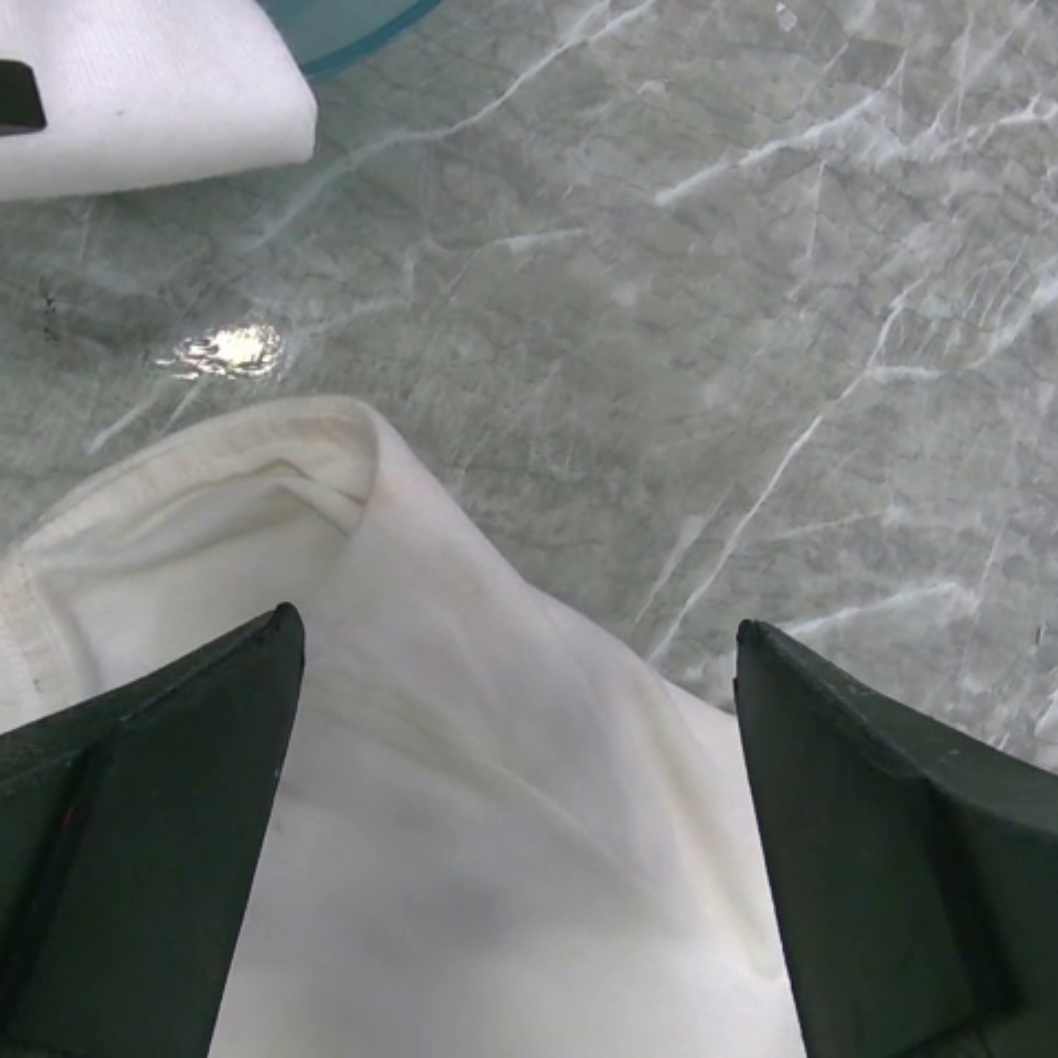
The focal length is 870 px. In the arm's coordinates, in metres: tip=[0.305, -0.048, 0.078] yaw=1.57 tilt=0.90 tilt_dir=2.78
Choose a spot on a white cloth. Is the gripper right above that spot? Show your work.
White cloth: at (512, 865)
Spot straight below the gripper: (451, 608)
Offset right in the picture ≈ 0.025 m
Offset up in the picture ≈ -0.073 m
Picture right, in the arm's axes = (cos(yaw), sin(yaw)) = (cos(1.57), sin(1.57)) = (0.001, 1.000)
Picture up, in the arm's axes = (-sin(yaw), cos(yaw)) = (-1.000, 0.001)
Move = offset right × picture right + offset up × picture up = 0.025 × (0.001, 1.000) + (-0.073) × (-1.000, 0.001) = (0.073, 0.025) m
New position = tip + move = (0.305, -0.048) + (0.073, 0.025) = (0.378, -0.023) m
Length of the move = √(0.073² + 0.025²) = 0.077 m
Lined up (within 0.02 m)? 0.077 ≥ 0.02, so no
